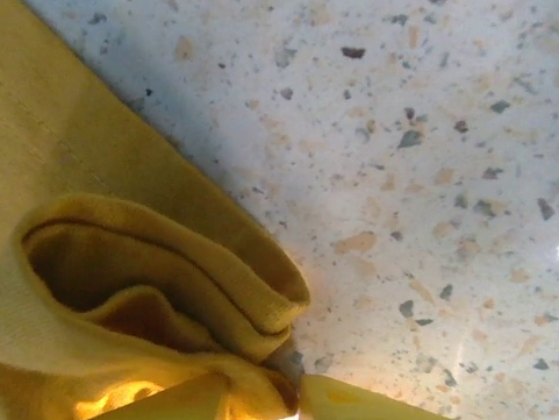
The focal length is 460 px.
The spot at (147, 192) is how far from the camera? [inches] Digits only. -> 3.4
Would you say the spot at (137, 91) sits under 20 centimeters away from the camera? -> yes
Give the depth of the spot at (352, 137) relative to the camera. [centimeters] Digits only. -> 7.4
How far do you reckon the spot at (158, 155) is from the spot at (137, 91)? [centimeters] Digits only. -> 1.2
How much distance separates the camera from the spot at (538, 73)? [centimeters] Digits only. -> 6.5
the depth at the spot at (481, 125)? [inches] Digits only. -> 2.7
